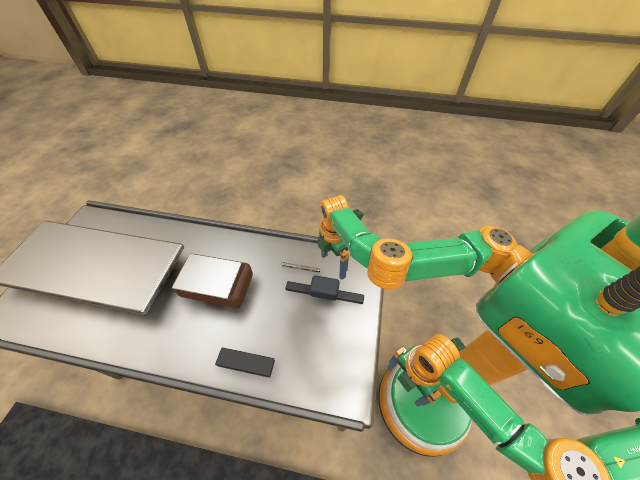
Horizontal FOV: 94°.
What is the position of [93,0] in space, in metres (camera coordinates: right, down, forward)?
(-2.215, -2.342, 2.913)

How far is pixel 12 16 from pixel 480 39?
4.961 meters

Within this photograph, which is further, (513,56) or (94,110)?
(94,110)

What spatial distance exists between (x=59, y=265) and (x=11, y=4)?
430.6 centimetres

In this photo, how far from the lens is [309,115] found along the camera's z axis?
3018 mm

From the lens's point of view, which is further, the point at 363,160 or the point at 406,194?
the point at 363,160

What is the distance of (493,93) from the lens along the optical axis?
2.914 metres

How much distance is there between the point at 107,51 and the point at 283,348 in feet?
13.599

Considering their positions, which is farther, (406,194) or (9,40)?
(9,40)

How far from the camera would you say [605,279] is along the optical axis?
495mm

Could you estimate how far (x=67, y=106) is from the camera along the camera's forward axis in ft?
10.174

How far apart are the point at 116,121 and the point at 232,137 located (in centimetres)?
121.7

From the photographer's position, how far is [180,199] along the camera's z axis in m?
2.312

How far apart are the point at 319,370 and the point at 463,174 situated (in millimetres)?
2241

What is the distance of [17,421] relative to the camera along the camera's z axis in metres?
1.408

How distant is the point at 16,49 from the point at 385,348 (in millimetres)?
5438

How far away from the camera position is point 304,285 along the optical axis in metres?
0.987

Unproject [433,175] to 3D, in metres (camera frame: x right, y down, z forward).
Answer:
(0.948, -0.539, 2.488)

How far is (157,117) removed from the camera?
9.797 feet

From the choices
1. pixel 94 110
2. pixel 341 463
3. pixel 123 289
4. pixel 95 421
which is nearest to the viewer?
pixel 123 289

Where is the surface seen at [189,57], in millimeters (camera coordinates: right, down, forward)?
(-1409, -1971, 3216)

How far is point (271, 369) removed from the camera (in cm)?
82.8

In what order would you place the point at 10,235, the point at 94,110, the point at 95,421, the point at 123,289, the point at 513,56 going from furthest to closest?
the point at 94,110, the point at 513,56, the point at 10,235, the point at 95,421, the point at 123,289
